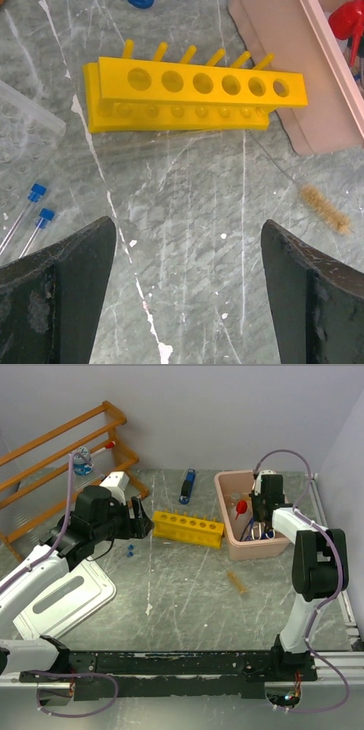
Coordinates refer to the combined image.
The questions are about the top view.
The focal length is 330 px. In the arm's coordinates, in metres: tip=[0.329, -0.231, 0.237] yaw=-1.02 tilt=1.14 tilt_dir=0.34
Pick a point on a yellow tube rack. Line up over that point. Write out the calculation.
Yellow tube rack: at (198, 91)
Going straight down, the gripper lands at: (110, 239)
Error right in the image ≈ 0.066 m
Error up in the image ≈ 0.148 m
Image right, in the arm's axes = (cos(yaw), sin(yaw)) = (cos(-1.02), sin(-1.02)) = (0.523, -0.852)
Image up, in the arm's axes = (-sin(yaw), cos(yaw)) = (0.852, 0.523)
Move = error right × image right + error up × image up = 0.066 × (0.523, -0.852) + 0.148 × (0.852, 0.523) = (0.161, 0.021) m
Goal = tip + move = (0.329, -0.231) + (0.161, 0.021) = (0.490, -0.210) m
Distance to move = √(0.161² + 0.021²) = 0.162 m
Lined up before the move (within 0.02 m)? 0.162 ≥ 0.02, so no
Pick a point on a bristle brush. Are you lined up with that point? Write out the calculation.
Bristle brush: at (325, 209)
Going straight down, the gripper lands at: (110, 239)
Error right in the image ≈ 0.301 m
Error up in the image ≈ 0.049 m
Image right, in the arm's axes = (cos(yaw), sin(yaw)) = (cos(-1.02), sin(-1.02)) = (0.523, -0.852)
Image up, in the arm's axes = (-sin(yaw), cos(yaw)) = (0.852, 0.523)
Move = error right × image right + error up × image up = 0.301 × (0.523, -0.852) + 0.049 × (0.852, 0.523) = (0.199, -0.231) m
Goal = tip + move = (0.329, -0.231) + (0.199, -0.231) = (0.528, -0.462) m
Distance to move = √(0.199² + (-0.231)²) = 0.305 m
Lined up (within 0.02 m)? 0.305 ≥ 0.02, so no
